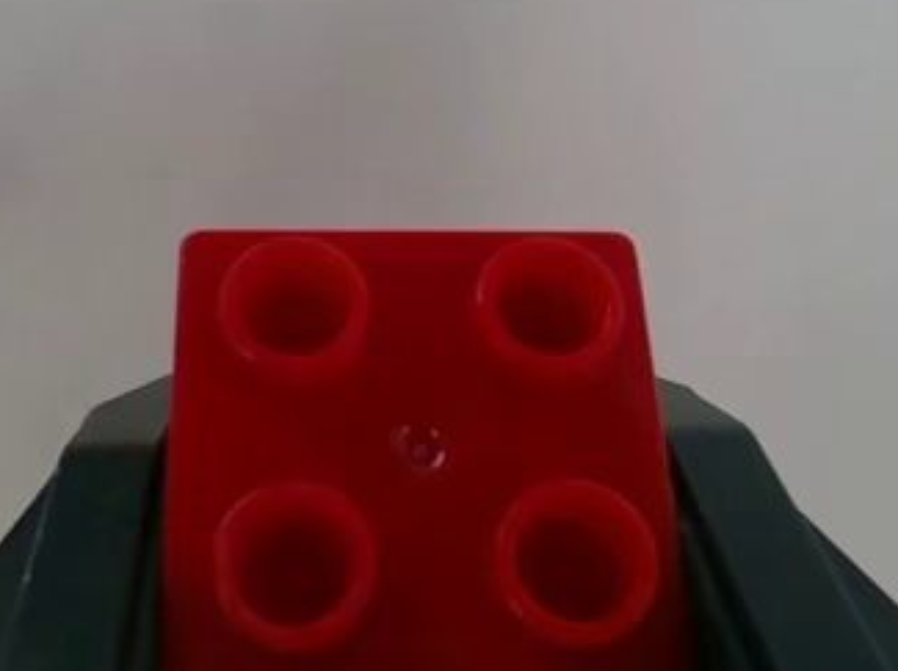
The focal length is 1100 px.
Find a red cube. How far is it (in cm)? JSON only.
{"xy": [421, 517], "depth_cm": 6.8}
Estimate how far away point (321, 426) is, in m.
0.070
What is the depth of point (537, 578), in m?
0.067
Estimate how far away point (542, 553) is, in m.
0.068
